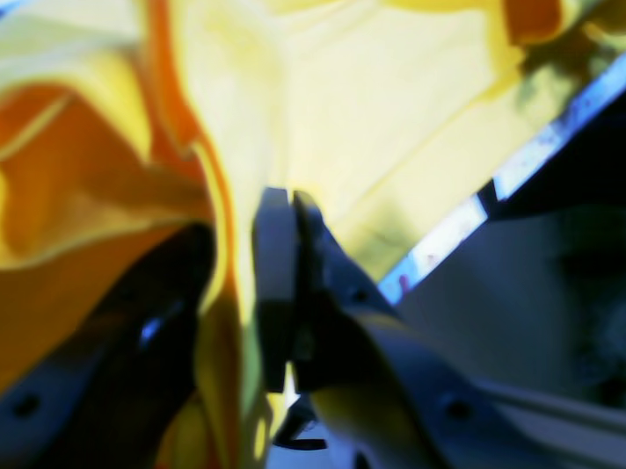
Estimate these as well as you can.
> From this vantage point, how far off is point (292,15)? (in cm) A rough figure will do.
About 24 centimetres.
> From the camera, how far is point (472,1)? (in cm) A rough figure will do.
About 33 centimetres.
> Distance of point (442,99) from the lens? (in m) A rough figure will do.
About 0.31 metres.
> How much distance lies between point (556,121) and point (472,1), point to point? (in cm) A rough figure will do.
About 13 centimetres.
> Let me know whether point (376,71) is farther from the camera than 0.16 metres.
Yes.
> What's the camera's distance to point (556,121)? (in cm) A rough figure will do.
About 40 centimetres.
